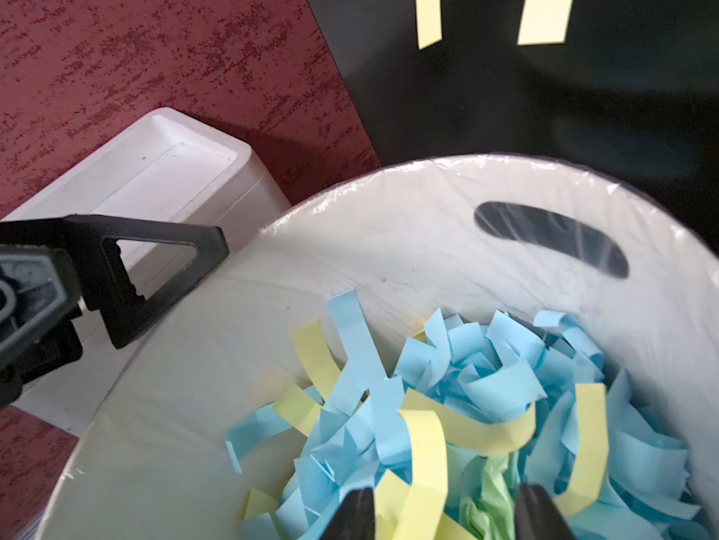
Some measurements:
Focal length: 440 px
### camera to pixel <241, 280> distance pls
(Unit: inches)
10.2

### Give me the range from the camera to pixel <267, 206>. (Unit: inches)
18.5

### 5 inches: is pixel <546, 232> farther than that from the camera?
yes

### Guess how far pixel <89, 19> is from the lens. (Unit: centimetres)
51.7

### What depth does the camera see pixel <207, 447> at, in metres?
0.257

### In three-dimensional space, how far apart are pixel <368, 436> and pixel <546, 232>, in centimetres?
15.0

